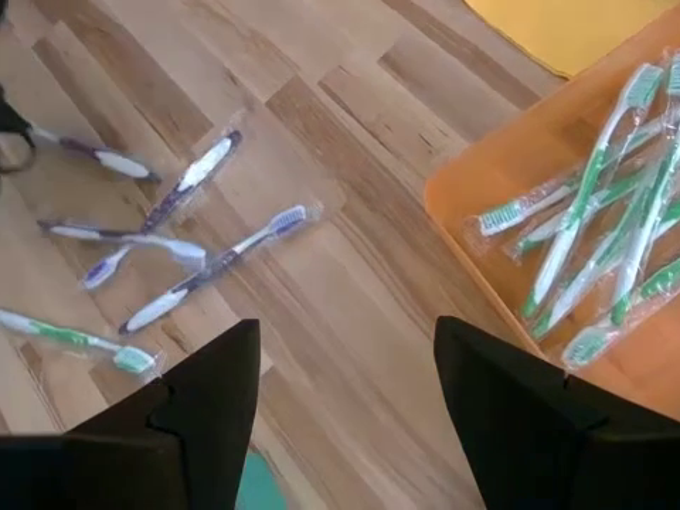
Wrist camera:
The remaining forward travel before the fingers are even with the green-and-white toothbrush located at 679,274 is 7in.
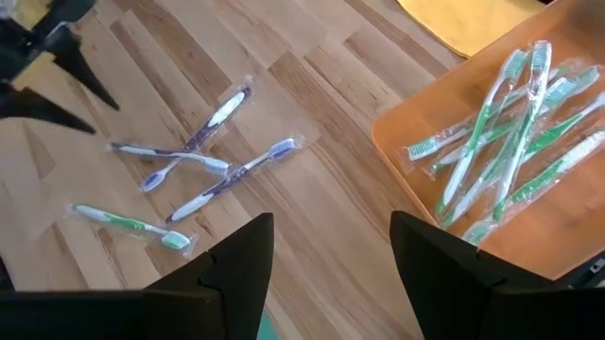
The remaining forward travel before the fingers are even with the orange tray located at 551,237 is 6in.
